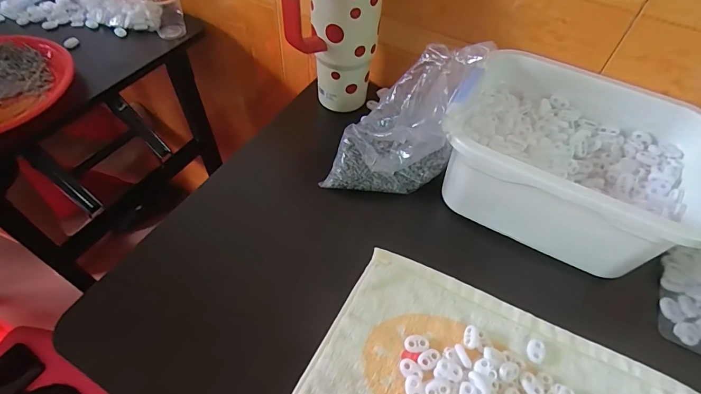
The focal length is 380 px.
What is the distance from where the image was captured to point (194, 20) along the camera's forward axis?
26.77 inches

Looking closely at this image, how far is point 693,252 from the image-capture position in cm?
41.4

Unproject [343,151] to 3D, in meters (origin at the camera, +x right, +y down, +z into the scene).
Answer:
(-0.009, -0.055, 0.461)

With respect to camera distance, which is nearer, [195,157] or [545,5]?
[545,5]

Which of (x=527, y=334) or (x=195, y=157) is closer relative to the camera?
(x=527, y=334)

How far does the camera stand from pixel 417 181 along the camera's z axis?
45.4 cm

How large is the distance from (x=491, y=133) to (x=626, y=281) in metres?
0.23

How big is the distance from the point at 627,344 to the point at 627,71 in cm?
30.1

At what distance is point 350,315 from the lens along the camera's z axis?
0.36m

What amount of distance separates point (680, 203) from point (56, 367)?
101.4 cm

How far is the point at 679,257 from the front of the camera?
41.0cm

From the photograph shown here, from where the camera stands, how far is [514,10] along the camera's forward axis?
430mm

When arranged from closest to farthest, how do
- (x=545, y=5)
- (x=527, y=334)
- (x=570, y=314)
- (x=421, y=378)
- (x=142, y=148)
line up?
(x=421, y=378), (x=527, y=334), (x=545, y=5), (x=570, y=314), (x=142, y=148)

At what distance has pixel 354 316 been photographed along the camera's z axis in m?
0.36

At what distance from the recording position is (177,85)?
0.73 metres

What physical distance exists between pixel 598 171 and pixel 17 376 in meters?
1.03

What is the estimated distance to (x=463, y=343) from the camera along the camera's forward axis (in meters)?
0.35

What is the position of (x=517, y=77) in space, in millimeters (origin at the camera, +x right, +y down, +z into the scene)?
(200, -143, 457)

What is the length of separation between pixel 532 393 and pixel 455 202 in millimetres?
202

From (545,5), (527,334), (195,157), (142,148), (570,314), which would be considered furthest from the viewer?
(142,148)

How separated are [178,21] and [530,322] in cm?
71.6

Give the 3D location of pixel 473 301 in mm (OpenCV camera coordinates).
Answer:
(123, 104, 381)

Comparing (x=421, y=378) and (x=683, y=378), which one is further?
(x=683, y=378)
